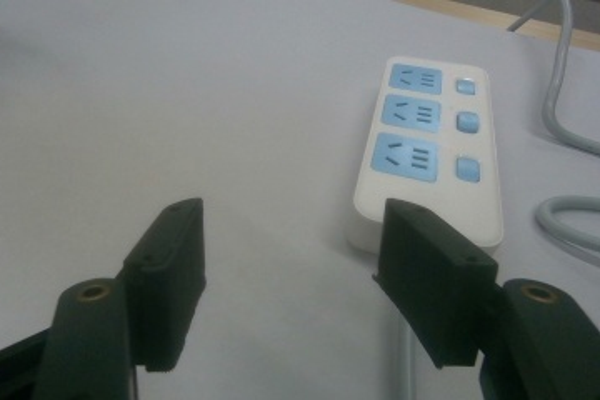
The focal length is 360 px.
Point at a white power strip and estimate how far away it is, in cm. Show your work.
Location: (429, 154)
Endpoints: (364, 155), (494, 153)
Size in pixels = sqrt((494 - 364)^2 + (155 - 153)^2) = 130 px
Physical size ≈ 7.3 cm
Depth = focal length * physical size / size in pixels = 360 * 7.3 / 130 = 20.2 cm
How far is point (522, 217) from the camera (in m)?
0.205
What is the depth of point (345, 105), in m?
0.279
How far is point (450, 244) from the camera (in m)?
0.075
